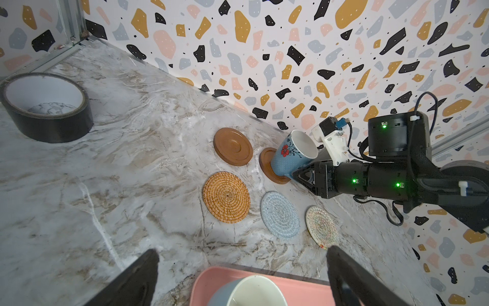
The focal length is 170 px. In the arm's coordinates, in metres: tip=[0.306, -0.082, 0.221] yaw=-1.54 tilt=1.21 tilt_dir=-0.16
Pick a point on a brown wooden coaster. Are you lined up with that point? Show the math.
Brown wooden coaster: at (267, 164)
Going straight down, the gripper lands at: (169, 295)
Gap right in the image ≈ 0.183 m
Gap up in the image ≈ 0.271 m
Image right, in the arm's axes = (cos(yaw), sin(yaw)) = (cos(-1.54), sin(-1.54)) = (0.031, -1.000)
Image up, in the arm's axes = (-sin(yaw), cos(yaw)) = (1.000, 0.031)
Move = gap right * image right + gap up * image up = 0.183 * (0.031, -1.000) + 0.271 * (1.000, 0.031) = (0.277, -0.175) m
New position = tip + move = (0.306, -0.082) + (0.277, -0.175) = (0.583, -0.257) m
Distance to move = sqrt(0.277^2 + (-0.175)^2) = 0.328 m
Lined up (within 0.02 m)? 0.328 >= 0.02, so no
